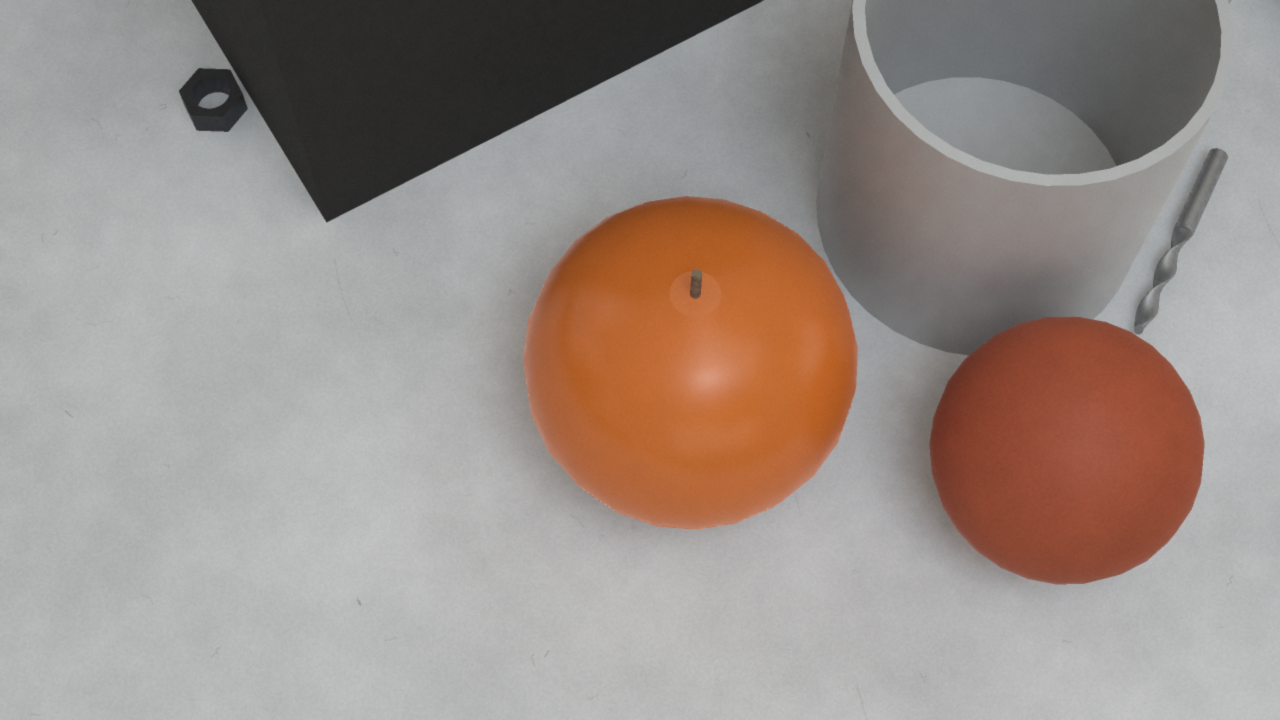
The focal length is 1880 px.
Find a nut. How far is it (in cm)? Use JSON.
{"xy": [207, 86], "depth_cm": 54.7}
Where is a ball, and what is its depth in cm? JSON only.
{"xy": [1067, 450], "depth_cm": 43.8}
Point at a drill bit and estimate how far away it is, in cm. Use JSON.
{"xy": [1181, 235], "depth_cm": 52.9}
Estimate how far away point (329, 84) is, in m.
0.48
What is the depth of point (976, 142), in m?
0.54
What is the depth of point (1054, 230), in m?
0.45
